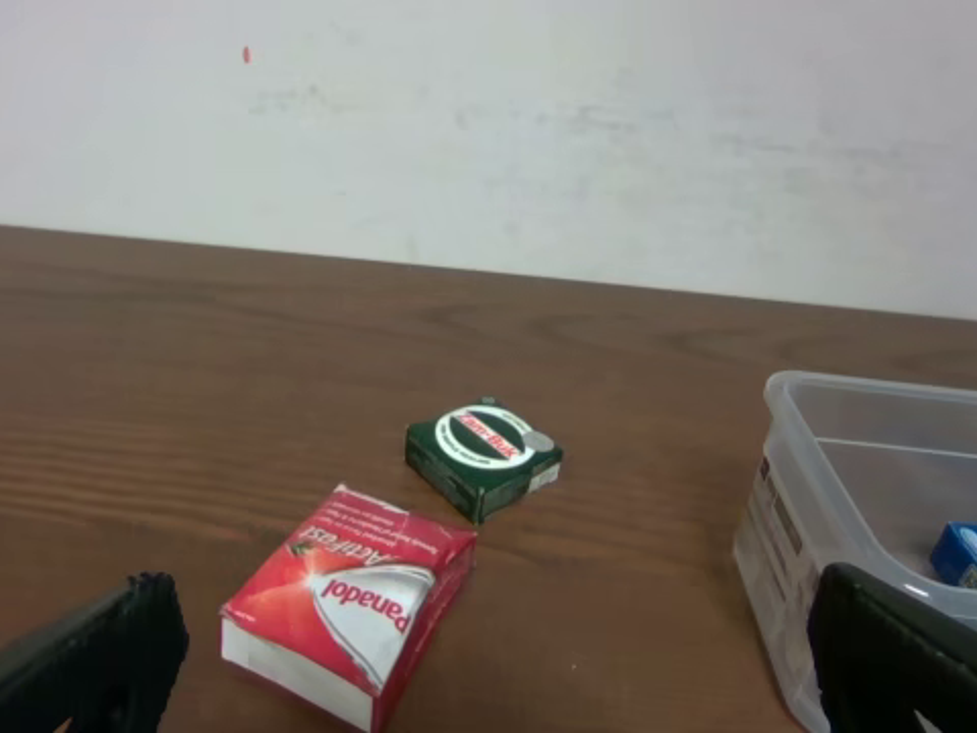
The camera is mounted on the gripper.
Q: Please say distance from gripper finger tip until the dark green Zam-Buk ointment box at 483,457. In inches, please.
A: 9.9
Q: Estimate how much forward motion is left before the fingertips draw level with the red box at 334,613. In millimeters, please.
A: 110
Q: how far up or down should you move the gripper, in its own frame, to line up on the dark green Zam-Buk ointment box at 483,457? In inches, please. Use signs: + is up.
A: -4.8
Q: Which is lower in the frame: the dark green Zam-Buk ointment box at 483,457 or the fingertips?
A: the fingertips
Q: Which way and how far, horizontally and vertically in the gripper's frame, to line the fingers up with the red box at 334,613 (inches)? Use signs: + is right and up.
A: (-2.1, -4.6)
